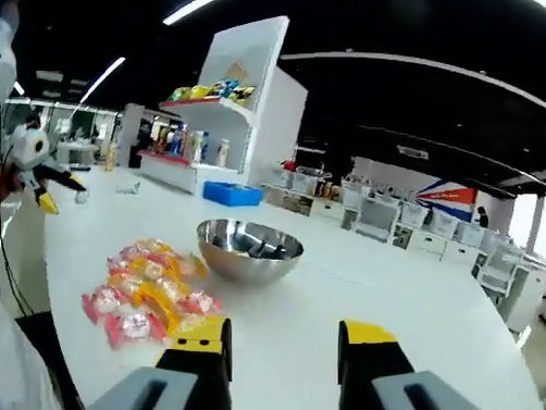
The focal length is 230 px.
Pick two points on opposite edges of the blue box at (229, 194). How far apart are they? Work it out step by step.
Actual span ≈ 31.4 cm
Opposite edges: (202, 192), (261, 197)
Span in pixels = √((261 - 202)² + (197 - 192)²) = 59 px
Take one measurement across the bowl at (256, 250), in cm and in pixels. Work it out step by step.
Actual span ≈ 16.2 cm
Opposite edges: (199, 246), (298, 261)
Span in pixels = √((298 - 199)² + (261 - 246)²) = 100 px
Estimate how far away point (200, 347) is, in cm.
6.8
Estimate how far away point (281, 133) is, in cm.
340.5
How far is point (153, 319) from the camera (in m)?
0.224
